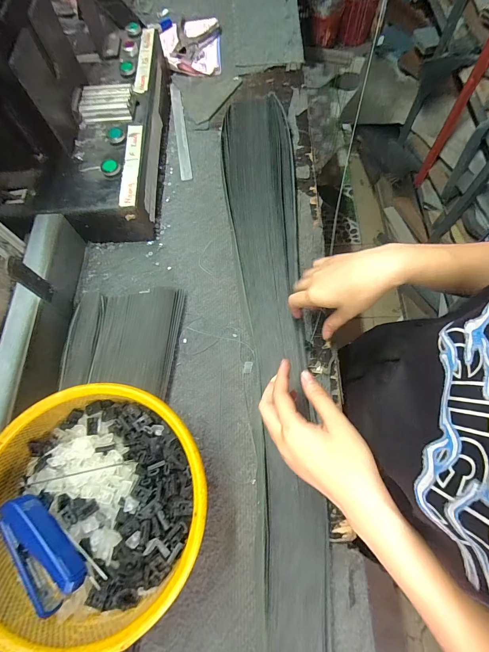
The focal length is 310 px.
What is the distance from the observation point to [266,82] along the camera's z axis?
0.694 m

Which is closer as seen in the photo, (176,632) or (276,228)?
(176,632)

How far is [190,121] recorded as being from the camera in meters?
0.652

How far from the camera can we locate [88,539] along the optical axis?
0.319 m

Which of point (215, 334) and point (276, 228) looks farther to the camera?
point (276, 228)

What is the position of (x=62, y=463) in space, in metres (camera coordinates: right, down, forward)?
(-0.207, 0.157, 0.352)

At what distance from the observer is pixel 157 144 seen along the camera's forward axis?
1.901 feet

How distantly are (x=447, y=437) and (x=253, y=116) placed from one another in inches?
25.68

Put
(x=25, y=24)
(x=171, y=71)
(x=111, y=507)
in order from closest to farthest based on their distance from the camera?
(x=111, y=507) → (x=25, y=24) → (x=171, y=71)

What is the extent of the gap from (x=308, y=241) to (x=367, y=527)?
402 millimetres

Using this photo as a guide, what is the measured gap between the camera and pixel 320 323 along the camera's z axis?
45.4 centimetres

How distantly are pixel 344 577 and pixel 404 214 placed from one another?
60.27 inches

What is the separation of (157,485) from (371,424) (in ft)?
0.797

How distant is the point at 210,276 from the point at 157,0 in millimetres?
956

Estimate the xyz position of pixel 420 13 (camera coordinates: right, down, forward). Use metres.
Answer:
(0.815, -1.451, 1.431)

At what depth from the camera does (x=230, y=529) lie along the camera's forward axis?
14.57 inches

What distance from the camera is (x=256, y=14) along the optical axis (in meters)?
0.771

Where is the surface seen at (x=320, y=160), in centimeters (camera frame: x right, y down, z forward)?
(52.8, -114.5, 213.5)

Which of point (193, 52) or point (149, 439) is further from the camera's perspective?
point (193, 52)

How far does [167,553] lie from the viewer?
0.984ft

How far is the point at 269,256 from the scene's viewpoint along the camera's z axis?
484 mm

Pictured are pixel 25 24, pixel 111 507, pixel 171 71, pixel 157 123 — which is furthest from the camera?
pixel 171 71

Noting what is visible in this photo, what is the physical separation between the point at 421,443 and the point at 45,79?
2.254 feet
